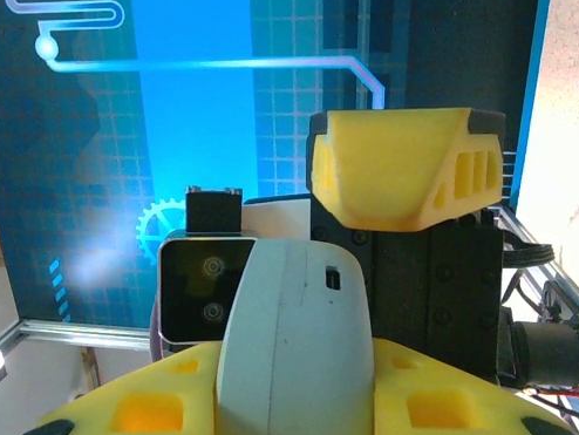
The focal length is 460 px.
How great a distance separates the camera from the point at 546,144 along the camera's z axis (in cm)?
57.4

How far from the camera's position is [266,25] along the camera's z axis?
0.689 meters

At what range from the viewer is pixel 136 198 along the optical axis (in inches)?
32.74

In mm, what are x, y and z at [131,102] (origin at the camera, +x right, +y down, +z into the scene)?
(-265, -194, 762)

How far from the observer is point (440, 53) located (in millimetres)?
673

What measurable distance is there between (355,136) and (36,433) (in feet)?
0.242

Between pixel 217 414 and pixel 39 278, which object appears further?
pixel 39 278

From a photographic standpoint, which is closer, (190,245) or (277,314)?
(277,314)

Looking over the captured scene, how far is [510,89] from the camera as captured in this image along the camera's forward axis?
26.85 inches

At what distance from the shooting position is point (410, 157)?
92 millimetres

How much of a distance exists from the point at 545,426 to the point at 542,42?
68.6 centimetres

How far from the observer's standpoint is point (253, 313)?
8.3cm

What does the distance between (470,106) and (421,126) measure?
672 millimetres

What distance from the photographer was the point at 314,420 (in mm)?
71

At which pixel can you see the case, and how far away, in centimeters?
(294, 345), 7.8 centimeters

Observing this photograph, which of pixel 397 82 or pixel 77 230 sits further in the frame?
pixel 77 230

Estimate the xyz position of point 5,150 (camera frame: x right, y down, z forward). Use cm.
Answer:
(-52.1, -12.3, 82.8)

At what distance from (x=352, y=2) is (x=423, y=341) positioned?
2.007 ft
